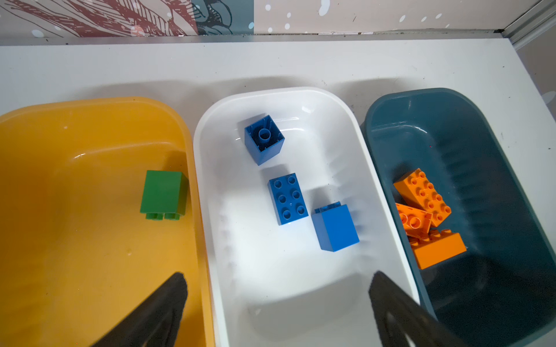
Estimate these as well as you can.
Input: If the orange lego at (x=415, y=189) were turned to face the small green lego at (x=166, y=184), would it be facing to the right or left in the photo?
Output: left
Input: Which image half, left or right, should the arm drop a lid in so it is on the other side from the part of the yellow tub at (x=87, y=258)?
Output: right
Input: Nudge the orange lego at (x=415, y=189) a little rightward in the picture: are the small green lego at (x=166, y=184) and the orange lego at (x=415, y=189) then further apart or closer together?
Output: further apart
